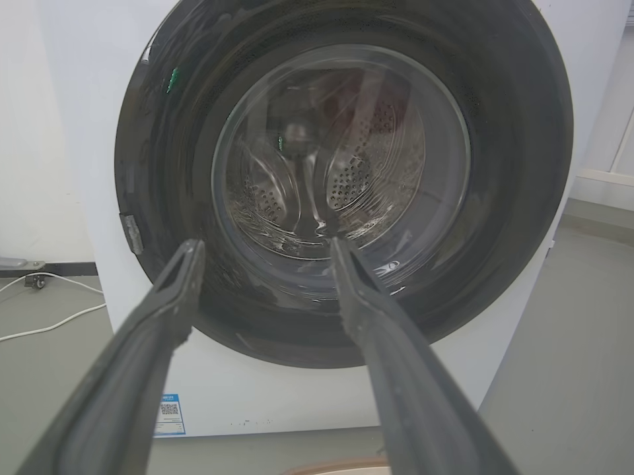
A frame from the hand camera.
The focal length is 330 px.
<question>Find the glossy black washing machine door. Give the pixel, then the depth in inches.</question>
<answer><163, 198>, 12.8 in</answer>
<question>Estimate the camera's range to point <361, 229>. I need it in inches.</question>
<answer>about 18.7 in</answer>
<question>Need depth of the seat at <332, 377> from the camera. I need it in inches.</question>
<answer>I can't tell, because I don't see any seat.</answer>
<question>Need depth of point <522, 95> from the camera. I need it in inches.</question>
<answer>about 13.2 in</answer>
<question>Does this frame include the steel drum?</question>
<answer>yes</answer>
